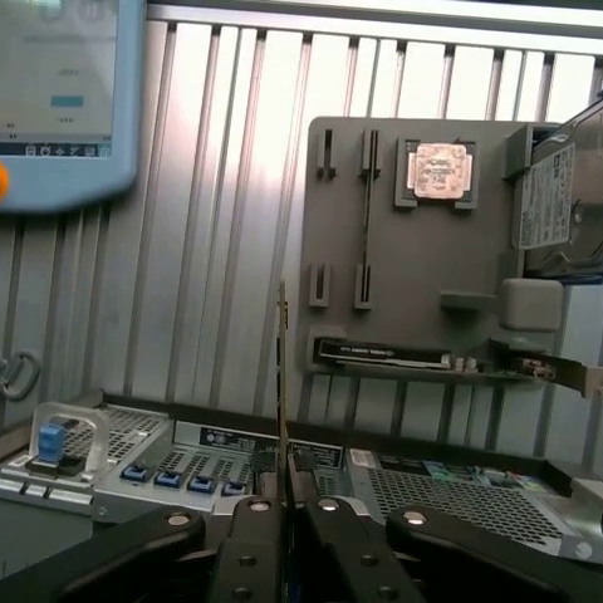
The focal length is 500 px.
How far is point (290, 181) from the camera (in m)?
0.425
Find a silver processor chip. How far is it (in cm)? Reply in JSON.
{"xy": [440, 166], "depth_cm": 39.2}
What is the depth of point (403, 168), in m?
0.397
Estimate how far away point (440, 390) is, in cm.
41.7
